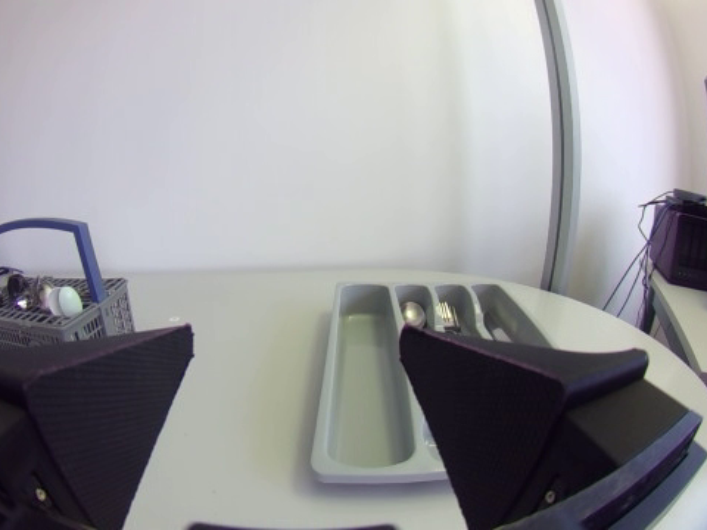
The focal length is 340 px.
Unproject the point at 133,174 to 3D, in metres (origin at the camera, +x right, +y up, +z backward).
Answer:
(-0.542, 0.225, -0.682)

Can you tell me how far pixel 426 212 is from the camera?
82.1 cm

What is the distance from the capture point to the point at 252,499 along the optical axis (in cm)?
21.3

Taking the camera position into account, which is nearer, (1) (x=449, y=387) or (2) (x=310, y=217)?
(1) (x=449, y=387)

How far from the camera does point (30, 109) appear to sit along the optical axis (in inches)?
21.65

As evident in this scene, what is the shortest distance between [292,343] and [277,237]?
1.230 ft

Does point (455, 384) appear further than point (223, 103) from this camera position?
No

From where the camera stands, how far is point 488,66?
2.408ft

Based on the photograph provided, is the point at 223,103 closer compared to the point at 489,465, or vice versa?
the point at 489,465

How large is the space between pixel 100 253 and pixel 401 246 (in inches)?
31.76

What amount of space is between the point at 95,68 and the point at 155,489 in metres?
0.956

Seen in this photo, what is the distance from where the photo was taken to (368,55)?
2.263 feet

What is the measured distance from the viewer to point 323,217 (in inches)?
30.99

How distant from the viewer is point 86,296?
28.5 centimetres

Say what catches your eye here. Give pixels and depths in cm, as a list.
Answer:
- tray (367, 386): 37.4 cm

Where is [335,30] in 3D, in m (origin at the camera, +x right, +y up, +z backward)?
(-0.022, 0.559, -0.659)

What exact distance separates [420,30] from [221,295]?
2.599ft

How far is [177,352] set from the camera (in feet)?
0.299
